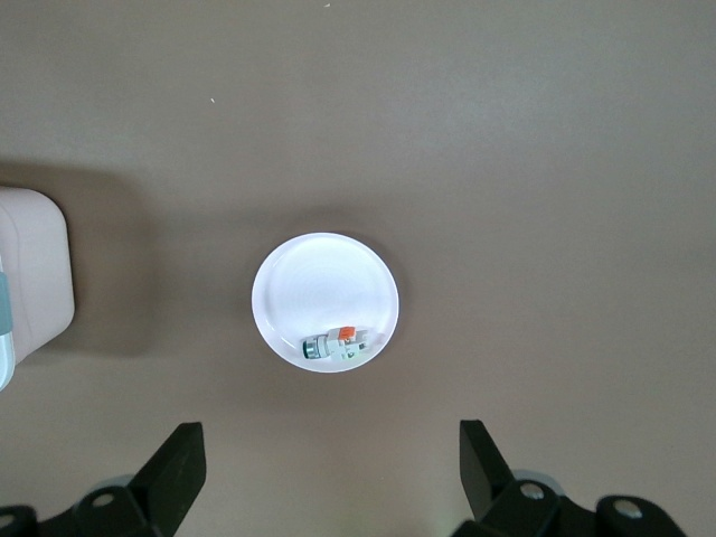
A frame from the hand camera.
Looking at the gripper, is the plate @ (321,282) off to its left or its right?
left
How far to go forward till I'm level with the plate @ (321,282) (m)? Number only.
0.385
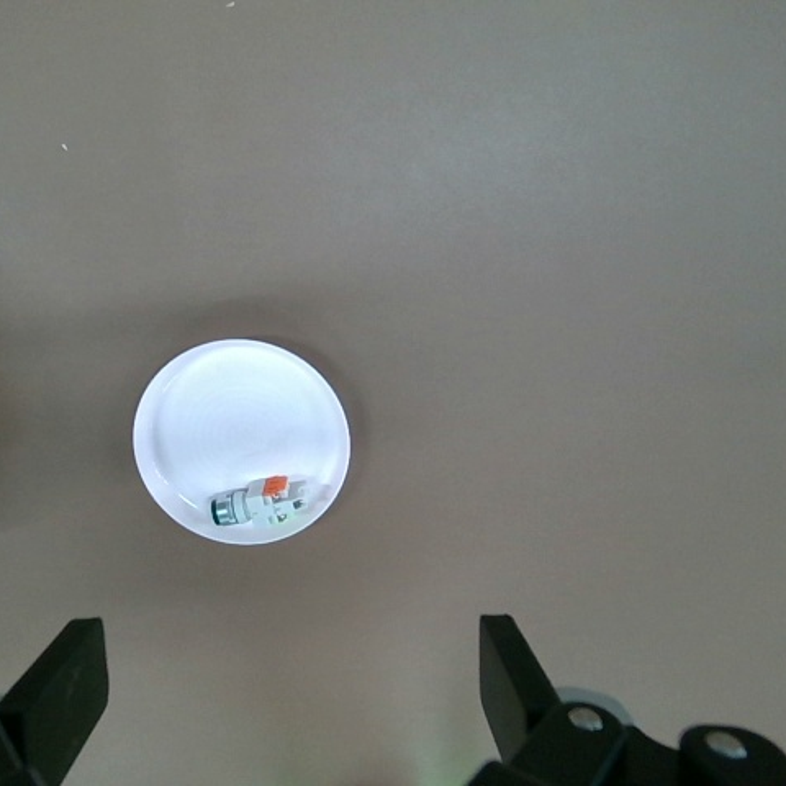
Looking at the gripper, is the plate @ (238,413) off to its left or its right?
left
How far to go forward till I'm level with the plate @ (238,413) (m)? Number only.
0.383
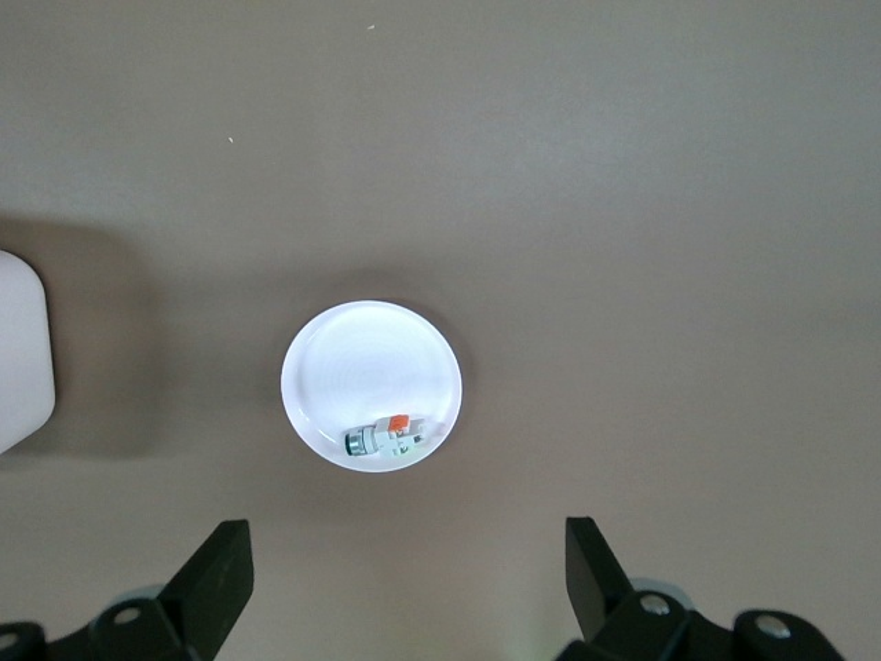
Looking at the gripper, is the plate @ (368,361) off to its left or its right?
left
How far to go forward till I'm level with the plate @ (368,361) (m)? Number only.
0.387
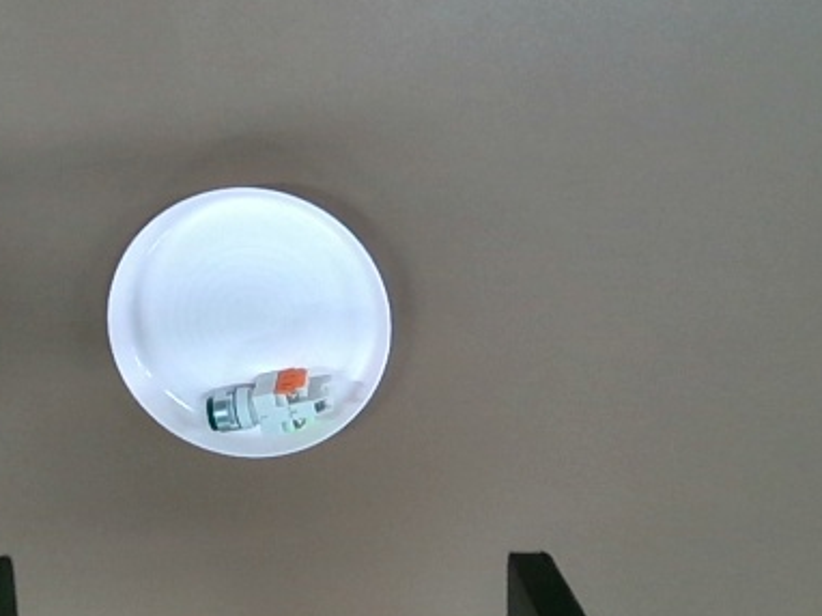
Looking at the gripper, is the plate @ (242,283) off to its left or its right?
left
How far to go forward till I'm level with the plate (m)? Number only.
0.384
